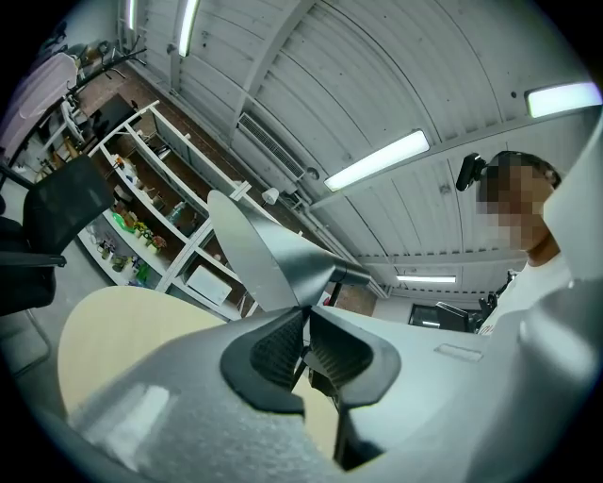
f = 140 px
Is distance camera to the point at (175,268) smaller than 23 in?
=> No
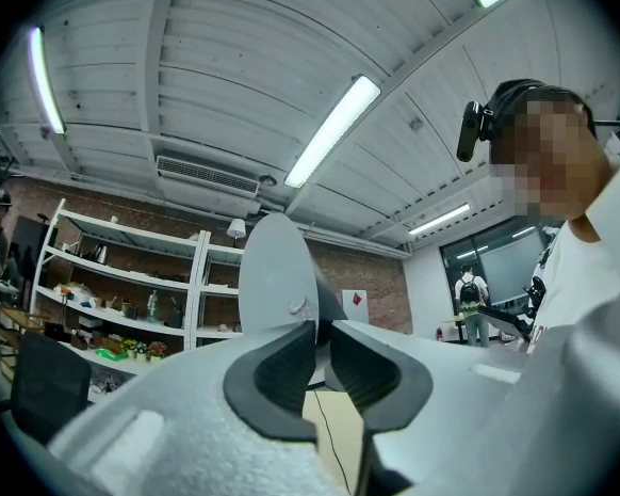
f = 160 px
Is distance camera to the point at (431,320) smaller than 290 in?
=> Yes
